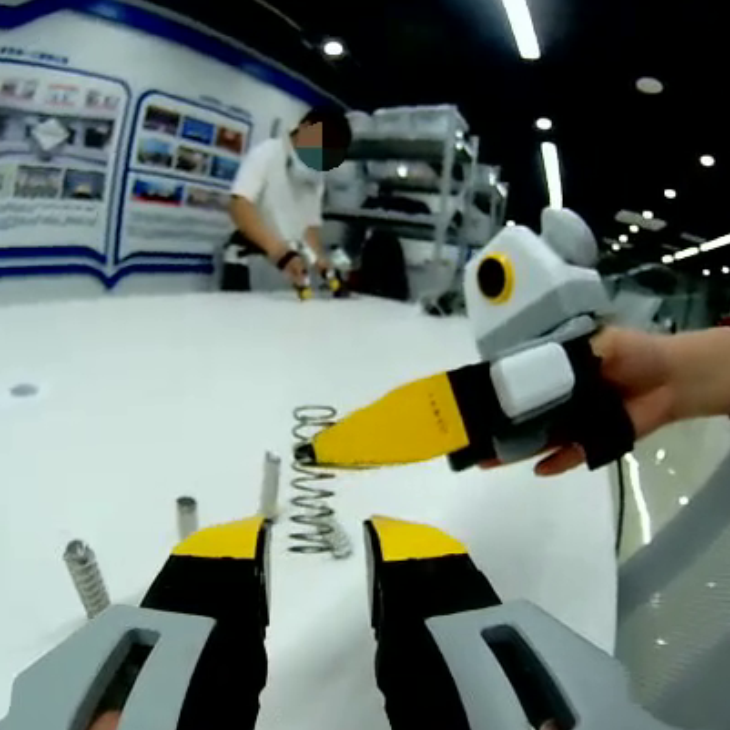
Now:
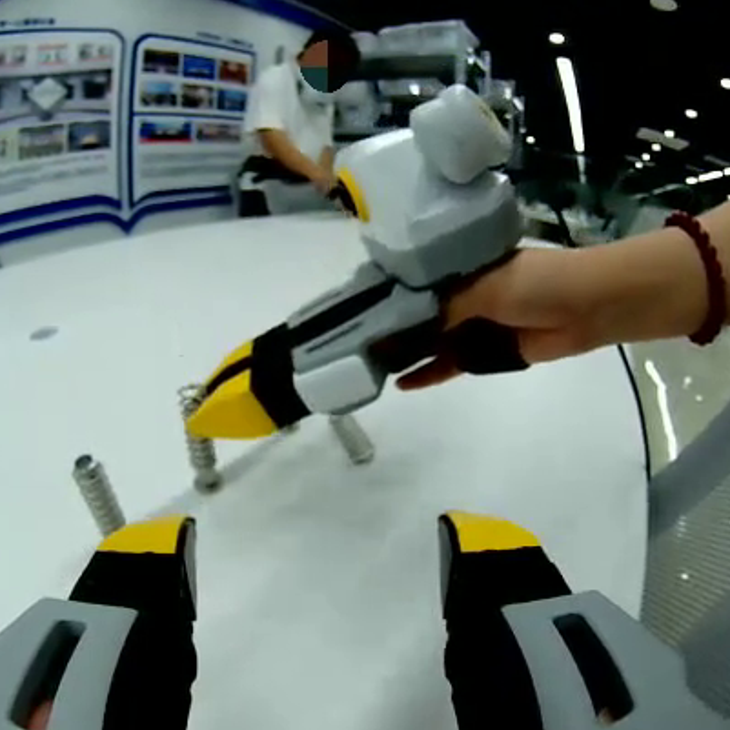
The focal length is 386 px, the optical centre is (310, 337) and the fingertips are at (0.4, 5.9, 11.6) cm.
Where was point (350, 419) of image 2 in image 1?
[328, 517]
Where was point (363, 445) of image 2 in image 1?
[340, 542]
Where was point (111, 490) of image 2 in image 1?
[100, 575]
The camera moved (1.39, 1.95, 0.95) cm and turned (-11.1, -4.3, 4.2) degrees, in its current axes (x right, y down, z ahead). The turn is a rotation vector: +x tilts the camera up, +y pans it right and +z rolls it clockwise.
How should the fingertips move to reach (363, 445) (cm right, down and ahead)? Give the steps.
Match in image 1: (340, 542)
Lens distortion: too large to triangulate
Depth ≈ 24.5 cm
Right of the camera ≈ 3.5 cm
Down from the camera ≈ 7.1 cm
Offset = (right, down, depth) - fingertips = (3.5, 7.1, 24.5) - (0.4, 5.9, 11.6) = (3.1, 1.2, 12.9) cm
Is that point where the fingertips would close? no
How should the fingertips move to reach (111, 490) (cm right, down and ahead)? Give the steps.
Match in image 1: (100, 575)
Lens distortion: too large to triangulate
Depth ≈ 16.1 cm
Right of the camera ≈ -9.7 cm
Down from the camera ≈ 7.5 cm
Offset = (right, down, depth) - fingertips = (-9.7, 7.5, 16.1) - (0.4, 5.9, 11.6) = (-10.1, 1.6, 4.5) cm
Is that point where the fingertips would close? no
